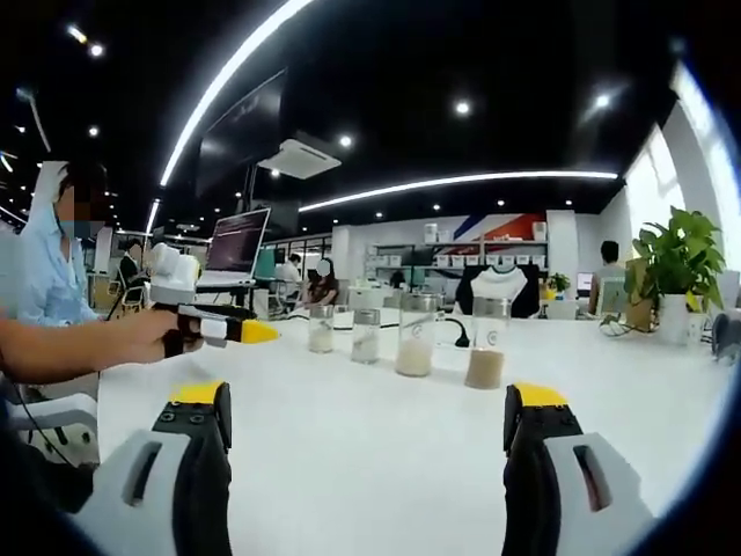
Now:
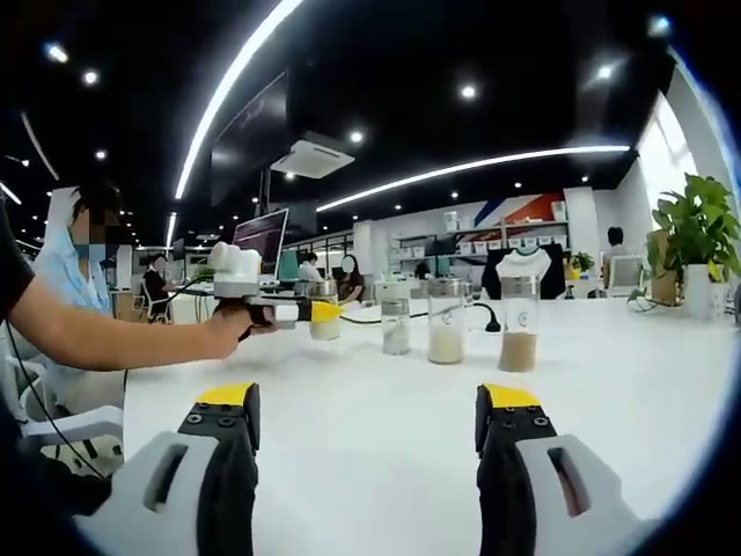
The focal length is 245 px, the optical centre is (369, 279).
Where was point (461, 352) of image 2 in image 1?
[428, 366]
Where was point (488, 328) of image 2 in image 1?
[457, 343]
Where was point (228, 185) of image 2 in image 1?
[214, 177]
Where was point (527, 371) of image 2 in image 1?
[492, 388]
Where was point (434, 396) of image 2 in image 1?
[399, 407]
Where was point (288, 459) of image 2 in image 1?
[255, 459]
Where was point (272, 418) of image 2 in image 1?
[240, 418]
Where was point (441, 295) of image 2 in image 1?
[412, 310]
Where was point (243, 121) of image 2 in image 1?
[236, 114]
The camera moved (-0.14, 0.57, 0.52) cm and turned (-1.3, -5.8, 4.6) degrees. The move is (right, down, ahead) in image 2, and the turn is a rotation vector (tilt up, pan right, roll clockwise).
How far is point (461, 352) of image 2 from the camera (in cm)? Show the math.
Match in image 1: (428, 366)
Lens distortion: too large to triangulate
Depth by eye: about 32.5 cm
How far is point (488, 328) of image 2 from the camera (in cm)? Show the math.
Match in image 1: (457, 343)
Lens distortion: too large to triangulate
Depth by eye: about 46.3 cm
